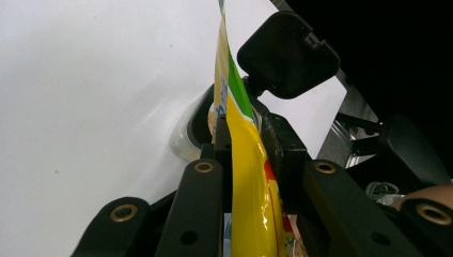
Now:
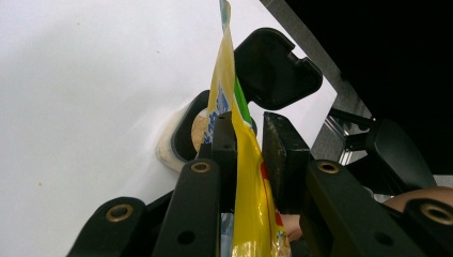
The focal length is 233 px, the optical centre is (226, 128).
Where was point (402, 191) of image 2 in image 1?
[417, 188]
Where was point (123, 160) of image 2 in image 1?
[137, 150]
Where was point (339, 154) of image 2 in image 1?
[346, 159]
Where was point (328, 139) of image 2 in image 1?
[334, 144]
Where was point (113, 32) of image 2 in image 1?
[129, 26]
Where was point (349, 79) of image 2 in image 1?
[355, 84]
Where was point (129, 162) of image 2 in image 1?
[144, 152]
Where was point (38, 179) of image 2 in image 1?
[55, 166]
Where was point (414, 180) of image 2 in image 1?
[428, 176]
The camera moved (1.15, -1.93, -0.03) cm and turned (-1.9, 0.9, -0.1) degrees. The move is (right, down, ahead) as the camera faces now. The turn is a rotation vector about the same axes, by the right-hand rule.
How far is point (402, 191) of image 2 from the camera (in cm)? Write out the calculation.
Same point in image 1: (417, 188)
Lens distortion: small
With the camera's turn undone = (417, 188) rotated by (1.9, -0.9, 0.1) degrees = (409, 179)
Disparity in y = 179 - 191 = -12 px
Pixels from centre = 179 - 128 = 51 px
Depth = (focal length * move down - pixels from centre * move ahead) / disparity = (233 * (-1.93) - 51 * (-0.03)) / (-12) = (-449.69 - (-1.53)) / (-12) = -448.16 / (-12) = 37.3 cm
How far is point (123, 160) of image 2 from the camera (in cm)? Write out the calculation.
Same point in image 1: (137, 150)
Lens distortion: small
With the camera's turn undone = (137, 150) rotated by (1.9, -0.9, 0.1) degrees = (133, 142)
Disparity in y = 142 - 160 = -18 px
Pixels from centre = 142 - 128 = 14 px
Depth = (focal length * move down - pixels from centre * move ahead) / disparity = (233 * (-1.93) - 14 * (-0.03)) / (-18) = (-449.69 - (-0.42)) / (-18) = -449.27 / (-18) = 25.0 cm
